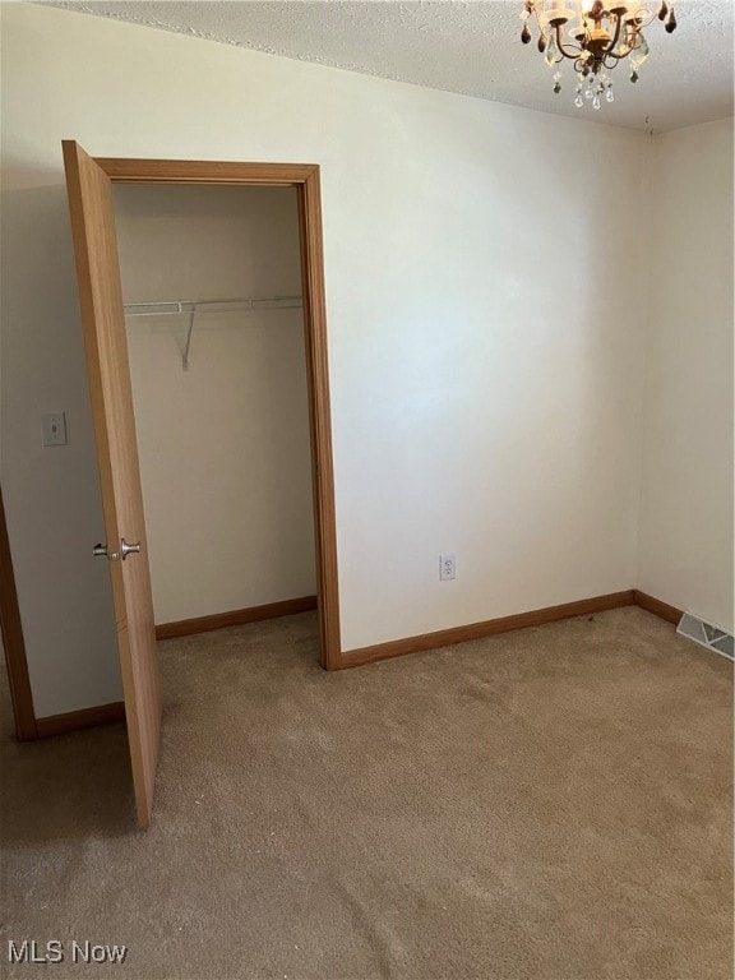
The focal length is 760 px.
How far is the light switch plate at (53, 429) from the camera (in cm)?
268.2
